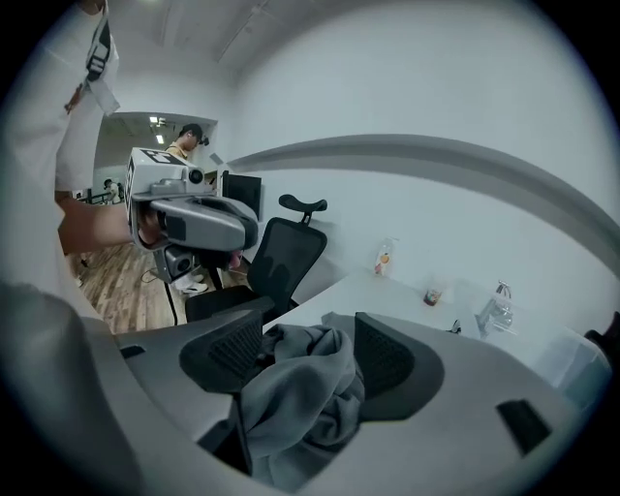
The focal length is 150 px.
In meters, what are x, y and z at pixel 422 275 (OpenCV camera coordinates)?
(0.601, 0.161, 0.656)

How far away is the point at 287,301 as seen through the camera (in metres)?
0.808

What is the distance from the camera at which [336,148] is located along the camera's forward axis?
0.864 meters

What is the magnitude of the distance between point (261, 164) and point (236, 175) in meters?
0.381

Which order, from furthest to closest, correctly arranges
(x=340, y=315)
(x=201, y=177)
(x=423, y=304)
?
(x=423, y=304) > (x=340, y=315) > (x=201, y=177)

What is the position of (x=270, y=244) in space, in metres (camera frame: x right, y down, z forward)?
(-0.282, -0.005, 1.032)

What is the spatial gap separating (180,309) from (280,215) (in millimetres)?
1439

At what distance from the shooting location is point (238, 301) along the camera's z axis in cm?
86.3

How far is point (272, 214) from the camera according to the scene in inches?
58.22

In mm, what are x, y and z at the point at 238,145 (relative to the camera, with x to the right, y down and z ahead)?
(-875, -1229, 1495)

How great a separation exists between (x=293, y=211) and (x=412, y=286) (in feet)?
3.438

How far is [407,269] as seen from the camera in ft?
2.337

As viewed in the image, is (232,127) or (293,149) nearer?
(293,149)

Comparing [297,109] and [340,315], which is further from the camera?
[297,109]

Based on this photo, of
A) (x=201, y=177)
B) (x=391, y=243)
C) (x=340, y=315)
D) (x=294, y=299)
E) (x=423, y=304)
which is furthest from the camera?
(x=294, y=299)

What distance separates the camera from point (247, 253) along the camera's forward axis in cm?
215.7

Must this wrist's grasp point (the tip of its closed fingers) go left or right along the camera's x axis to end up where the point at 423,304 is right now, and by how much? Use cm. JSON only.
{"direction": "right", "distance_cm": 55.7}

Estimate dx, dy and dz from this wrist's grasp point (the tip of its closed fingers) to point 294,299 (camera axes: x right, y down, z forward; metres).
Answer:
(-0.146, 0.510, 1.346)

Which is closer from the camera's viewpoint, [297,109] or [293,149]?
[297,109]

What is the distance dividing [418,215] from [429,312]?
46.9 cm

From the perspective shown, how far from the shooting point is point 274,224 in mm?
1077

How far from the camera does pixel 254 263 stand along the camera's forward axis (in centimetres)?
106.1

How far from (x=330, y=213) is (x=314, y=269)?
1.573 feet

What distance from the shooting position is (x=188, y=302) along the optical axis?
72.0cm

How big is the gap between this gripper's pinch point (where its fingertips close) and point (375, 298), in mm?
611

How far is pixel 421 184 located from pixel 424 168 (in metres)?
0.085

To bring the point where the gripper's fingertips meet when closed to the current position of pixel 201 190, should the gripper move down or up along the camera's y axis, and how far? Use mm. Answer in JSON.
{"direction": "up", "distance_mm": 119}
